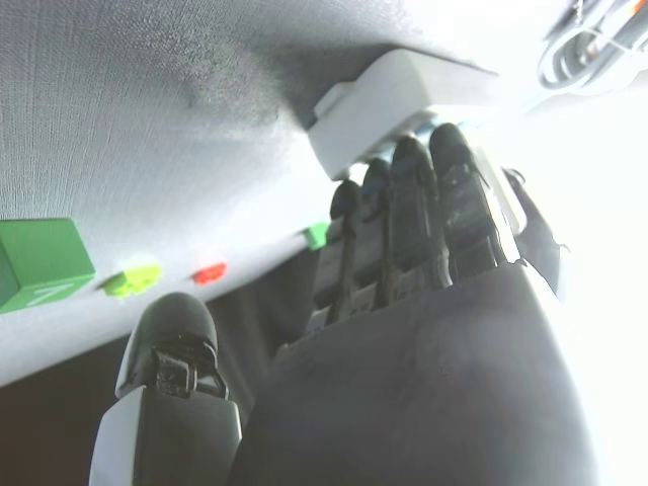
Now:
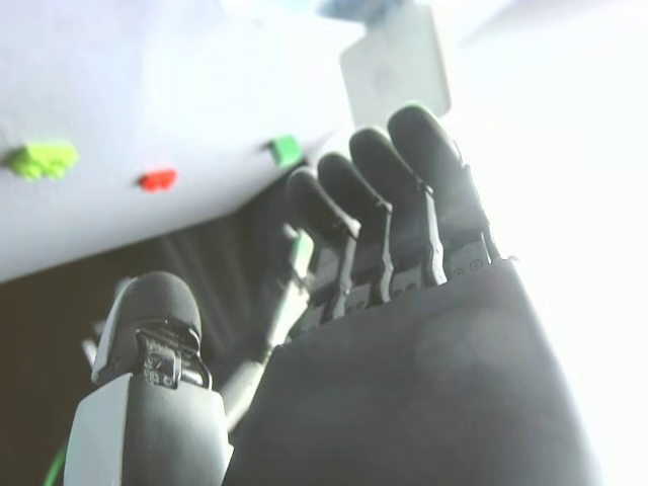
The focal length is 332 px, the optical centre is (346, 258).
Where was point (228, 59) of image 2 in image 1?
[298, 190]
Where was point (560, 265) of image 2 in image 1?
[578, 325]
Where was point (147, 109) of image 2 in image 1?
[225, 231]
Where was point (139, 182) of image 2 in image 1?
[193, 277]
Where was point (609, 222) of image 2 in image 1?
[620, 284]
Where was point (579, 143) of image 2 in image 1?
[585, 214]
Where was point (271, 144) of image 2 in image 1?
[306, 230]
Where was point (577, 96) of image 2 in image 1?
[579, 176]
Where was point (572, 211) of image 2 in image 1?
[584, 274]
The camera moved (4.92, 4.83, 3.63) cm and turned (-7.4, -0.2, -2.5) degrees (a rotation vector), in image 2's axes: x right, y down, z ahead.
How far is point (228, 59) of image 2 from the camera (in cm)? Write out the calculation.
Same point in image 1: (298, 190)
Lens distortion: small
With the camera's turn undone = (298, 190) rotated by (7.4, 0.2, 2.5) degrees = (302, 142)
Parallax in y = 142 - 59 = 83 px
Pixels from centre = 142 - 258 = -116 px
Depth = (focal length · move down - pixels from centre · move ahead) / parallax = (332 · 4.83 - (-116) · 3.63) / 83 = (1603.56 - (-421.08)) / 83 = 2024.64 / 83 = 24.4 cm
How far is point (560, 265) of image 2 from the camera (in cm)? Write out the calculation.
Same point in image 1: (578, 325)
Lens distortion: small
With the camera's turn undone = (578, 325) rotated by (7.4, 0.2, 2.5) degrees = (573, 291)
Parallax in y = 291 - 265 = 26 px
Pixels from centre = 291 - 258 = 33 px
Depth = (focal length · move down - pixels from centre · move ahead) / parallax = (332 · 4.83 - 33 · 3.63) / 26 = (1603.56 - 119.79) / 26 = 1483.77 / 26 = 57.1 cm
